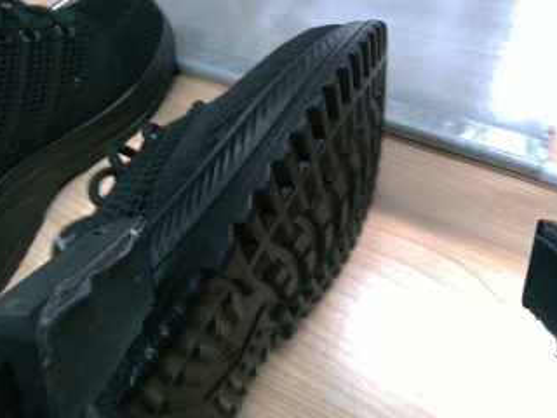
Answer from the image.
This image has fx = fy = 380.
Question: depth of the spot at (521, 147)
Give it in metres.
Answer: 0.21

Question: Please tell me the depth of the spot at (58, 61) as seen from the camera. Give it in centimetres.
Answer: 23

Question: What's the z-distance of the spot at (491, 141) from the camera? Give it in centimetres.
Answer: 21

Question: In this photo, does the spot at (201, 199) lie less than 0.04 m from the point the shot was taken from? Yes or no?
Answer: no

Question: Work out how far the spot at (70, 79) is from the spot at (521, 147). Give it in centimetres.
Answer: 27

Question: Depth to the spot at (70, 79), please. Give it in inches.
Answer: 9

